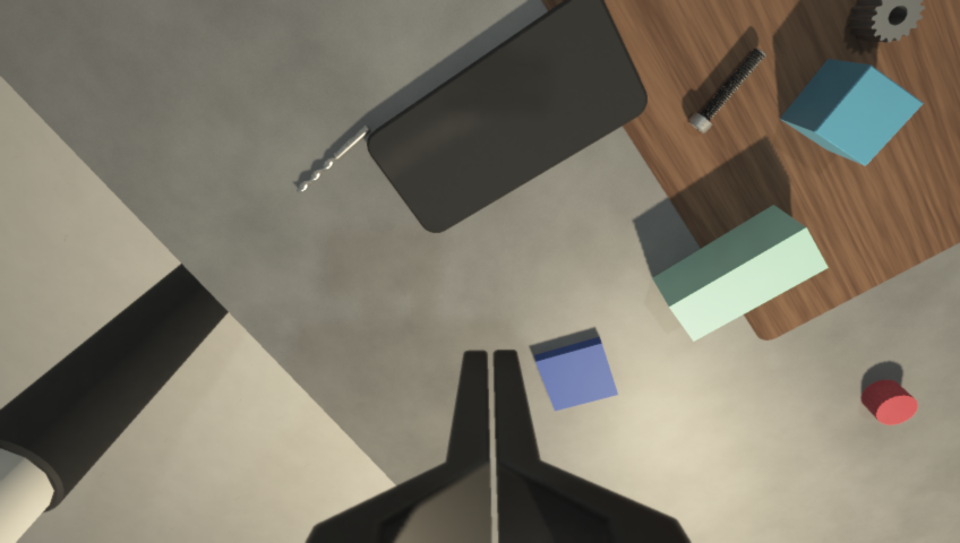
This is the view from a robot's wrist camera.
Operator question: how far should I jog the arm left/right and up/down to center on the phone at (511, 114)? 0.015 m right, 0.011 m up.
Is the cap at (889, 402) positioned to the left or right of the gripper in this frame? Right.
Are my fingertips within 0.5 m of the block at (739, 272)? Reply YES or NO. YES.
What is the Euclidean distance from the gripper fingertips to the drill bit at (336, 156)? 0.241 m.
Break down the path from the hand to the block at (850, 110) into its three gripper-frame parts. 0.184 m right, 0.020 m up, 0.185 m forward.
Estimate the left/right move needed to align the gripper with the bolt at (726, 91). 0.133 m right.
